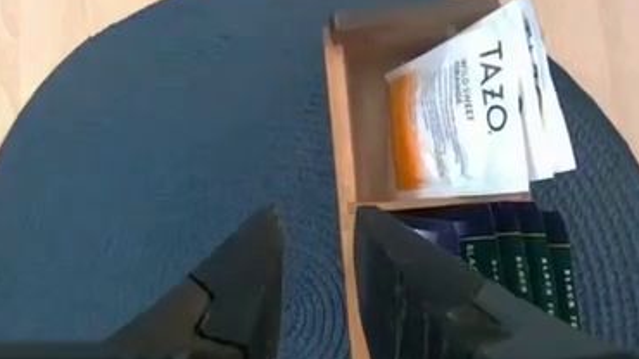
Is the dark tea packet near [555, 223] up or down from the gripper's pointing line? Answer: down
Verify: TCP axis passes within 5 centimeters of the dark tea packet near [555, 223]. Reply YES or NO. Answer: NO
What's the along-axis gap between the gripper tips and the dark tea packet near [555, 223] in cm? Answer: about 9.1 centimeters
